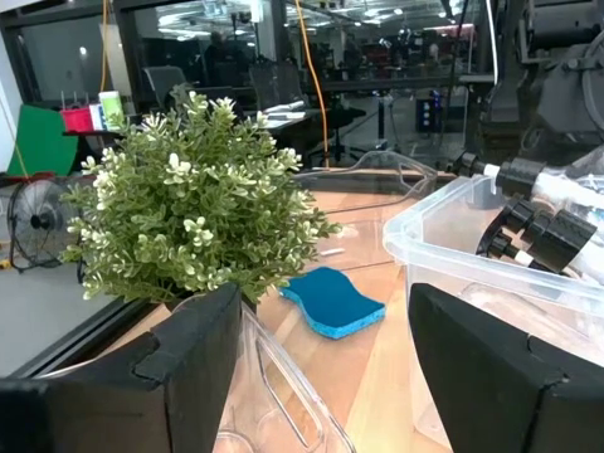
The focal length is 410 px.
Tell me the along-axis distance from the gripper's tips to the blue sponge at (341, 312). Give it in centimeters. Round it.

about 26 cm

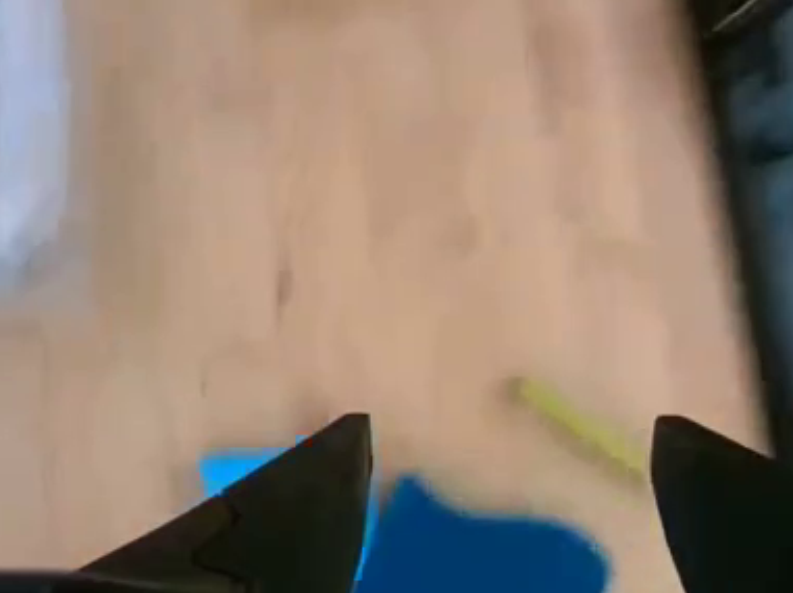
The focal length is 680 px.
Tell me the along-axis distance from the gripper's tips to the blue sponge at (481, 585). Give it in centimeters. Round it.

about 14 cm

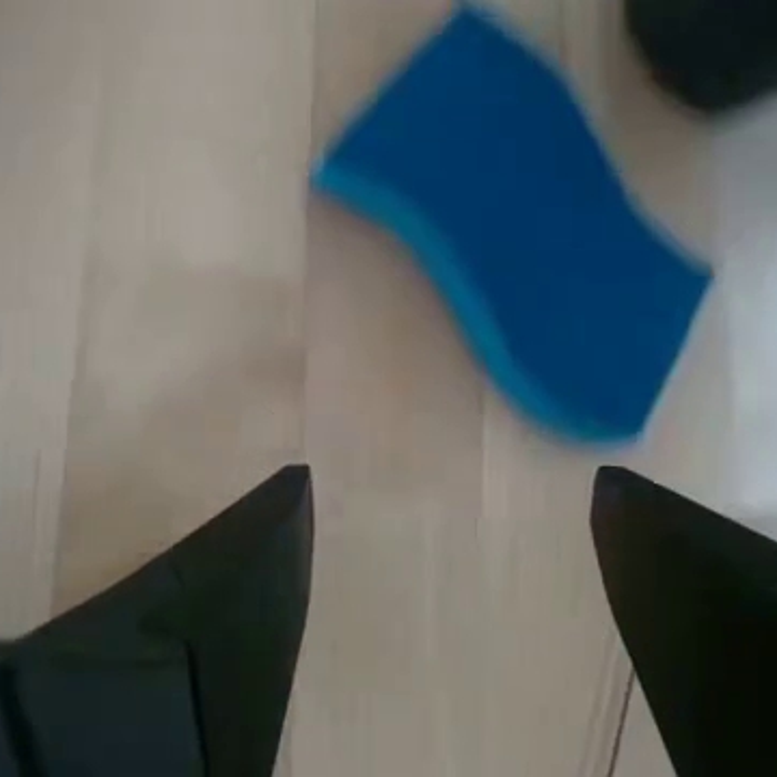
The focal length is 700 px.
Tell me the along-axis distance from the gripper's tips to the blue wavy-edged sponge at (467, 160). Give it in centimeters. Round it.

about 9 cm

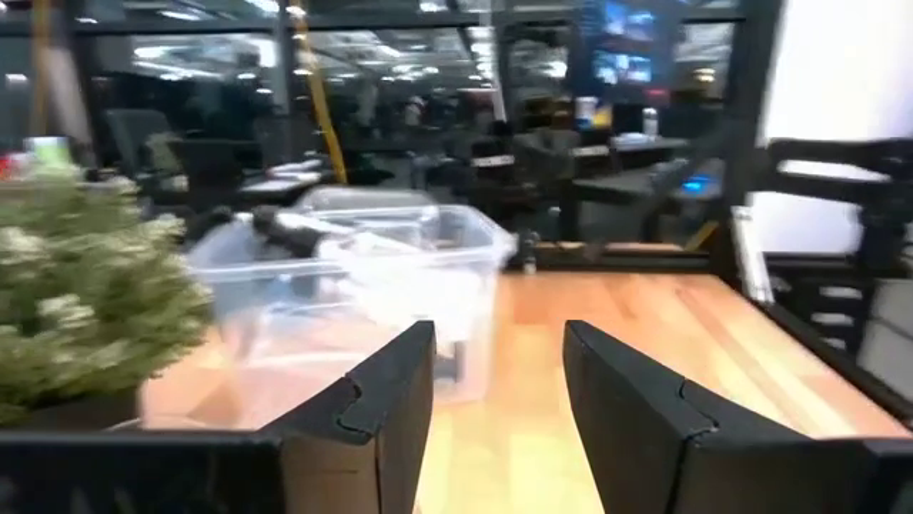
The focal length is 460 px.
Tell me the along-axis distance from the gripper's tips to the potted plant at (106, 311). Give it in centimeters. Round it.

about 16 cm

